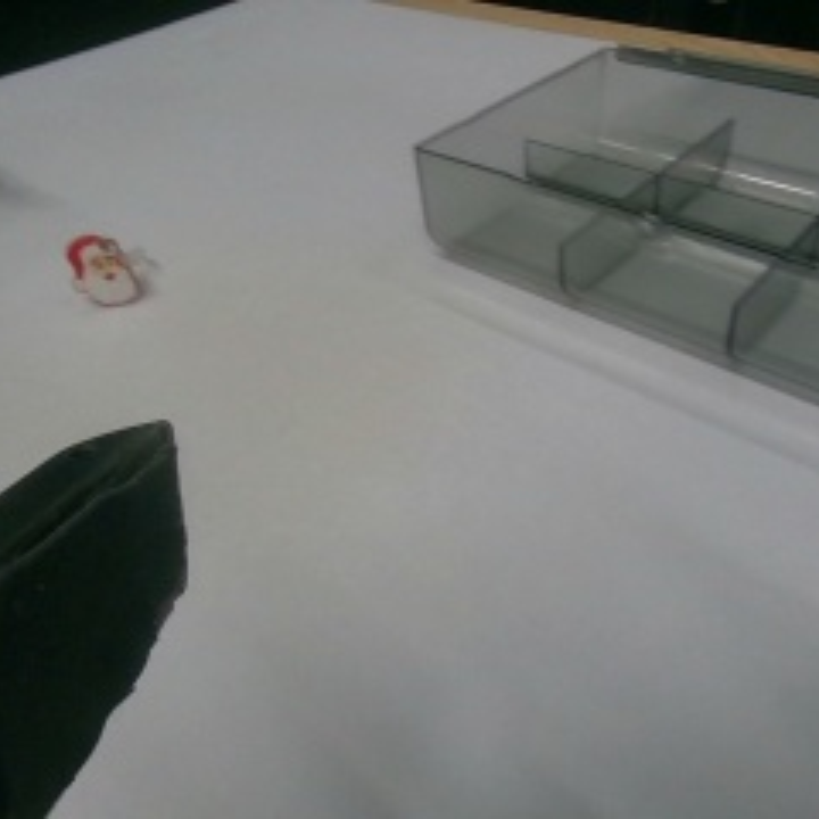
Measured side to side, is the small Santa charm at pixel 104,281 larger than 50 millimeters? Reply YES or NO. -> NO
